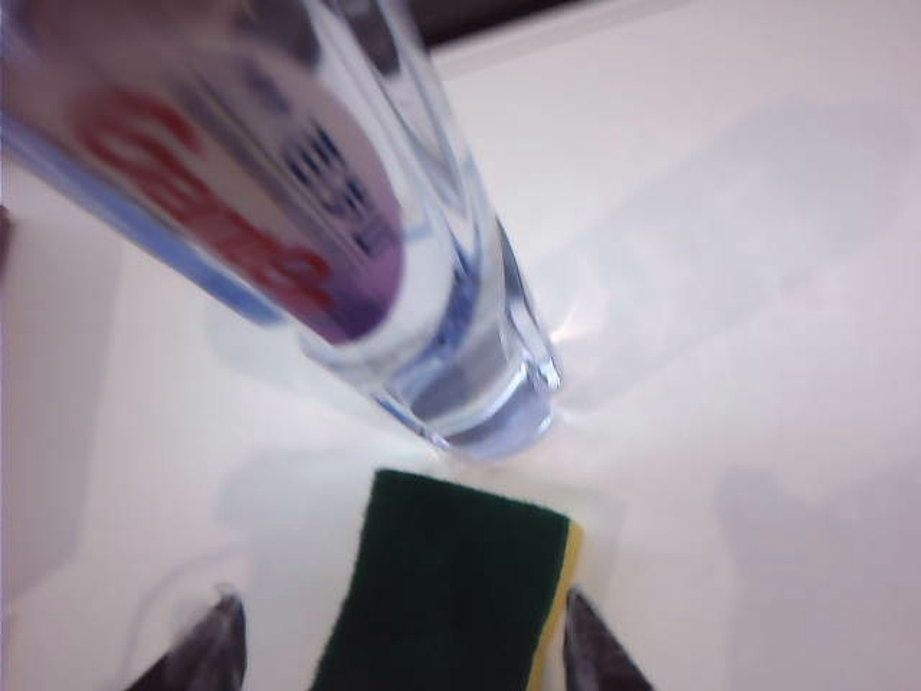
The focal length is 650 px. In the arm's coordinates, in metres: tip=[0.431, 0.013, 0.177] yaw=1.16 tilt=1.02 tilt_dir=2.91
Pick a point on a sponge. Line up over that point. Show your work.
Sponge: at (455, 598)
Going straight down, the gripper lands at: (553, 630)
Error right in the image ≈ -0.030 m
Error up in the image ≈ 0.009 m
Image right, in the arm's axes = (cos(yaw), sin(yaw)) = (cos(1.16), sin(1.16)) = (0.399, 0.917)
Image up, in the arm's axes = (-sin(yaw), cos(yaw)) = (-0.917, 0.399)
Move = error right × image right + error up × image up = -0.030 × (0.399, 0.917) + 0.009 × (-0.917, 0.399) = (-0.020, -0.024) m
Goal = tip + move = (0.431, 0.013) + (-0.020, -0.024) = (0.411, -0.011) m
Distance to move = √((-0.020)² + (-0.024)²) = 0.031 m
Lined up already (within 0.02 m)? 0.031 ≥ 0.02, so no
